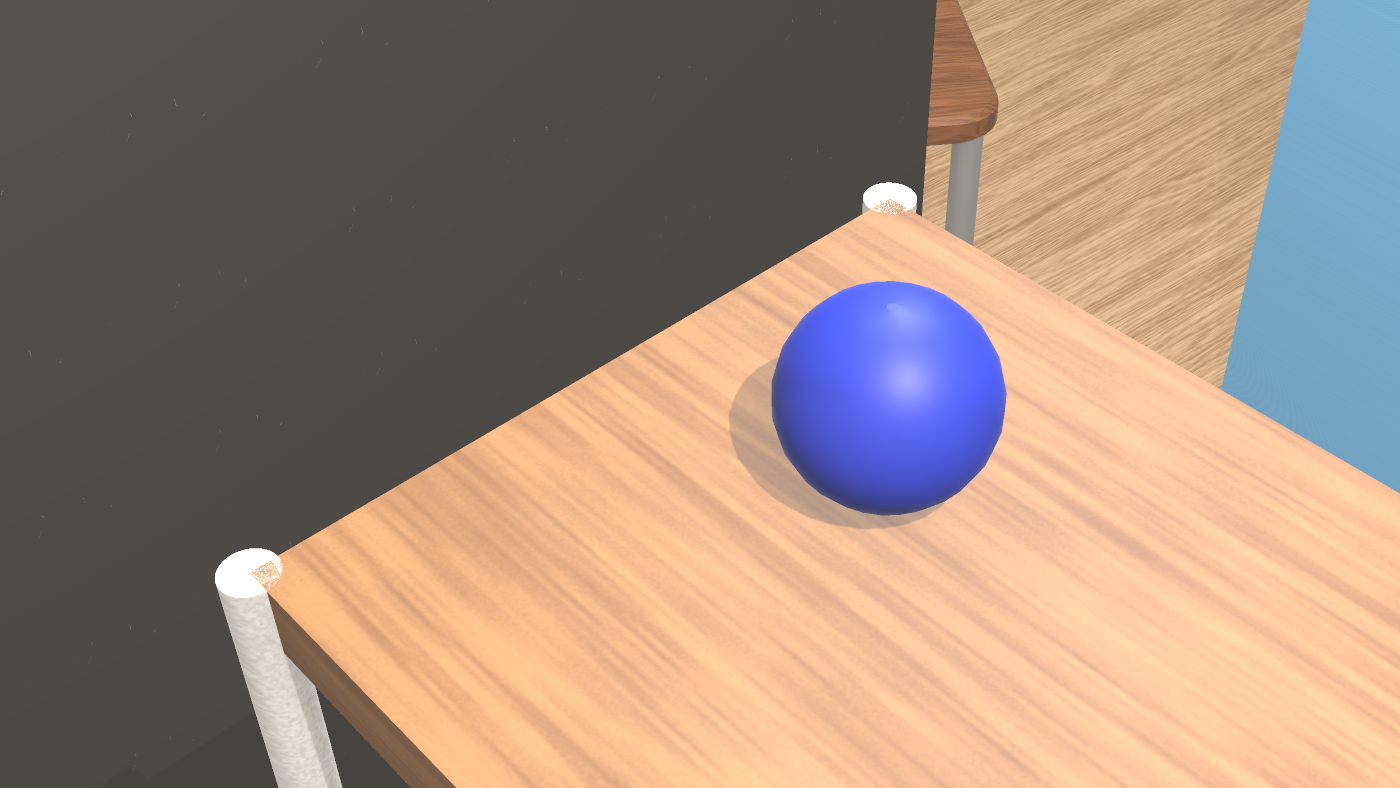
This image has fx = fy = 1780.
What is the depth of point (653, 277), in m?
0.631
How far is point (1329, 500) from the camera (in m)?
0.310
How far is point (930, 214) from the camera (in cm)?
223.8
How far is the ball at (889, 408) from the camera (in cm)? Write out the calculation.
Actual size ≈ 3.9 cm
Edges: (889, 281), (889, 514)
Size in the image = 514 − 281 = 233 px
Depth = focal length × actual size / size in the image = 1780 × 3.9 / 233 = 29.8 cm
